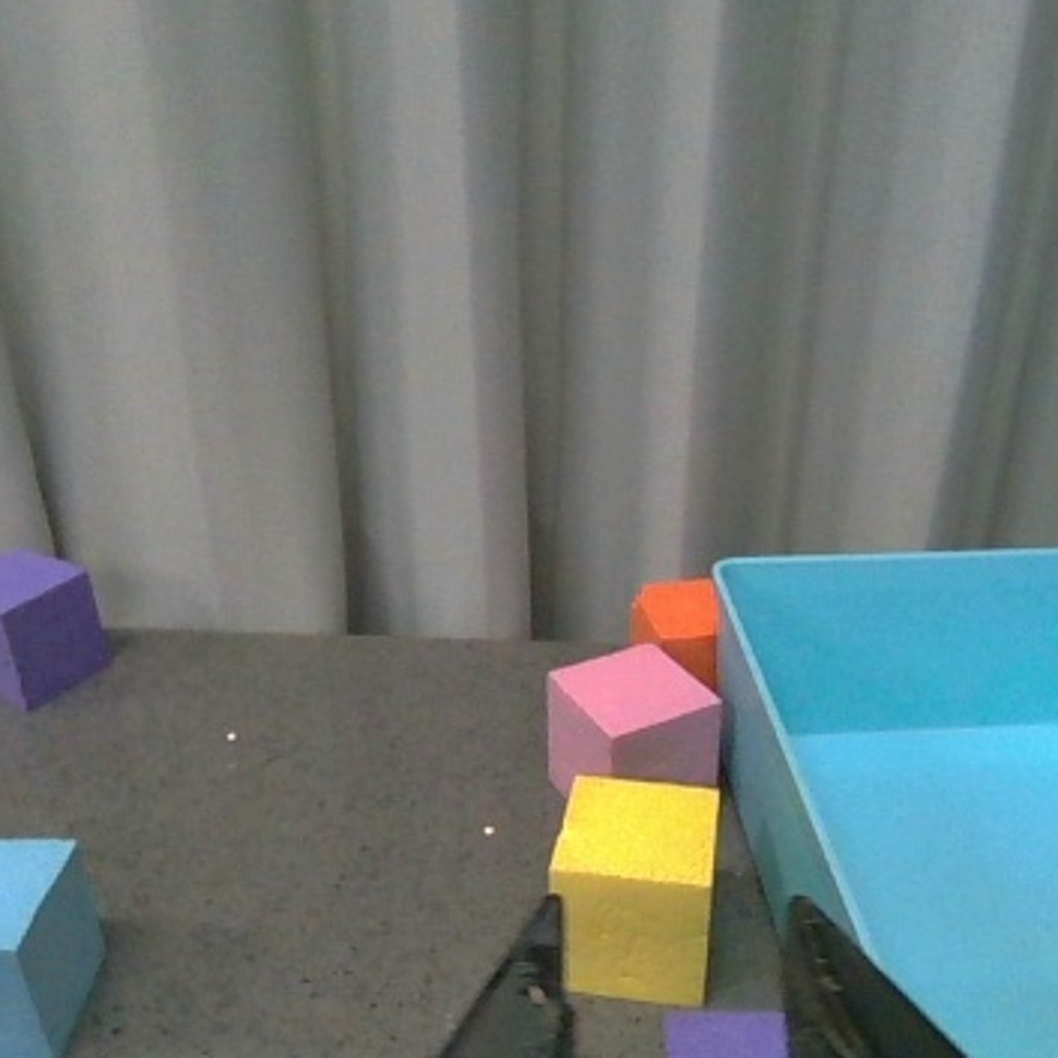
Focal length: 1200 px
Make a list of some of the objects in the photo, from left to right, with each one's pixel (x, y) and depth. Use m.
1. yellow cube: [633, 861]; 0.432 m
2. pink cube: [633, 711]; 0.520 m
3. orange cube: [681, 618]; 0.603 m

